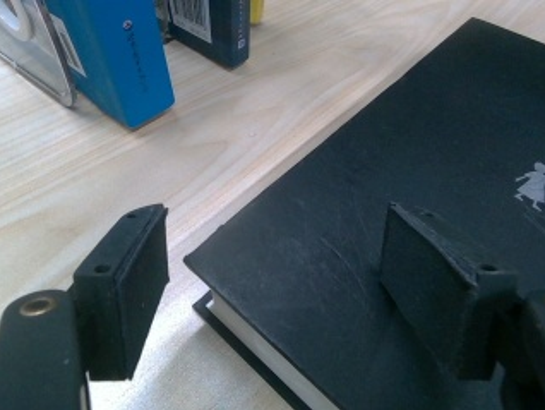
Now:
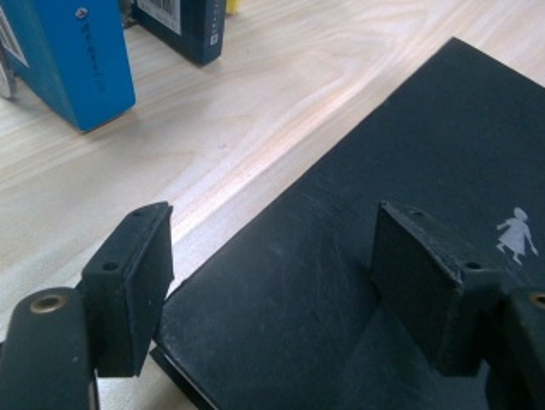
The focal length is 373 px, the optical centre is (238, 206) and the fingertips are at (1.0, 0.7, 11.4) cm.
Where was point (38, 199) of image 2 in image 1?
[97, 185]
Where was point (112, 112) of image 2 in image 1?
[155, 110]
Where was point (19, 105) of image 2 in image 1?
[79, 112]
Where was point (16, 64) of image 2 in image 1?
[77, 77]
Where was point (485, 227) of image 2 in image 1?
[503, 179]
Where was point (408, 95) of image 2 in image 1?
[424, 70]
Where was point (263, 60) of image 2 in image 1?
[287, 60]
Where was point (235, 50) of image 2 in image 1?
[261, 54]
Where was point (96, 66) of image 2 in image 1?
[140, 69]
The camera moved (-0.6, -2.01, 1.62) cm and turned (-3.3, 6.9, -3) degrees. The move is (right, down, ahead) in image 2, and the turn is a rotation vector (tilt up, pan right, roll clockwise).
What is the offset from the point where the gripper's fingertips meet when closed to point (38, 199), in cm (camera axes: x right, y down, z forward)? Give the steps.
Match in image 1: (97, 185)
Lens distortion: small
Without the rotation = (97, 185) rotated by (3.3, -6.9, 3) degrees = (44, 153)
Parallax in y = 153 - 199 = -46 px
Pixels from centre = 153 - 206 = -53 px
Depth = (focal length * move down - pixels from centre * move ahead) / parallax = (373 * (-2.01) - (-53) * 1.62) / (-46) = (-749.73 - (-85.86)) / (-46) = -663.87 / (-46) = 14.4 cm
Right of the camera = (x - centre x) * depth / focal length = (38 - 238) * 14.4 / 373 = -7.7 cm
Down from the camera = (y - centre y) * depth / focal length = (199 - 206) * 14.4 / 373 = -0.3 cm
Offset = (right, down, depth) - fingertips = (-7.7, -0.3, 14.4) - (1.0, 0.7, 11.4) = (-8.7, -1.0, 3.0) cm
Between the fingers? no
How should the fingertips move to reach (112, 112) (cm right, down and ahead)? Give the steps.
Match in image 1: (155, 110)
Lens distortion: small
Without the rotation = (155, 110) rotated by (3.3, -6.9, 3) degrees = (110, 77)
Parallax in y = 77 - 112 = -35 px
Pixels from centre = 77 - 206 = -129 px
Depth = (focal length * move down - pixels from centre * move ahead) / parallax = (373 * (-2.01) - (-129) * 1.62) / (-35) = (-749.73 - (-208.98)) / (-35) = -540.75 / (-35) = 15.4 cm
Right of the camera = (x - centre x) * depth / focal length = (112 - 238) * 15.4 / 373 = -5.2 cm
Down from the camera = (y - centre y) * depth / focal length = (112 - 206) * 15.4 / 373 = -3.9 cm
Offset = (right, down, depth) - fingertips = (-5.2, -3.9, 15.4) - (1.0, 0.7, 11.4) = (-6.2, -4.6, 4.0) cm
Between the fingers? no
